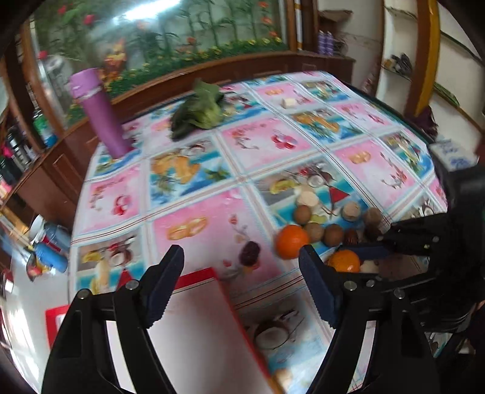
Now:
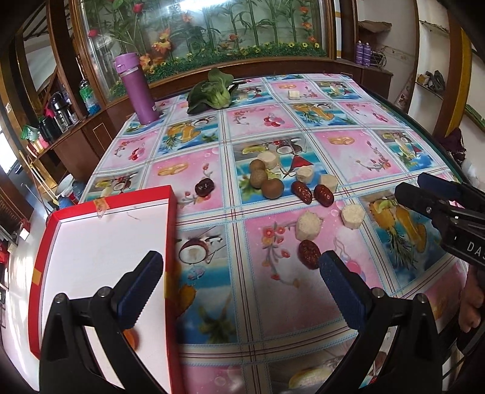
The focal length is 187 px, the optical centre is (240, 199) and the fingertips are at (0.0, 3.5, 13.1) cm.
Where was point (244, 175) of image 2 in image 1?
[288, 223]
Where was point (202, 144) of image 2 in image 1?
[212, 185]
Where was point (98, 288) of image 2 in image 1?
out of view
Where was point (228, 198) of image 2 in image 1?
[283, 260]
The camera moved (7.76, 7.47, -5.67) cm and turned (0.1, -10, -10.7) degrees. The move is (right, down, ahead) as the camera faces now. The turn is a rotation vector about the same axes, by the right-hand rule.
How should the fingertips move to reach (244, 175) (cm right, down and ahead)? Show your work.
Match in image 1: (288, 223)
Lens distortion: small
Corrected for the turn = (288, 223) rotated by (-0.1, 10, 10.7) degrees = (319, 237)
Parallax in x = 319 − 244 = 75 px
Pixels from centre = 319 − 240 = 79 px
Depth = (focal length × move right − pixels from centre × move ahead) ÷ parallax = (187 × 7.76 − 79 × (-5.67)) ÷ 75 = (1451.12 − (-447.93)) ÷ 75 = 1899.05 ÷ 75 = 25.3 cm
Right of the camera ≈ 0.6 cm
Down from the camera ≈ -3.4 cm
Offset = (right, down, depth) − fingertips = (0.6, -3.4, 25.3) − (0.0, 3.5, 13.1) = (0.6, -6.9, 12.2) cm
If I closed now, would that point be between the fingertips? no
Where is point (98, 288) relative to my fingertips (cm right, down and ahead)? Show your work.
Match in image 1: out of view, so can't triangulate
Depth ≈ 15.4 cm
Right of the camera ≈ -16.9 cm
Down from the camera ≈ 10.5 cm
Offset = (right, down, depth) − fingertips = (-16.9, 10.5, 15.4) − (0.0, 3.5, 13.1) = (-16.9, 7.0, 2.3) cm
If I closed now, would that point be between the fingertips? no
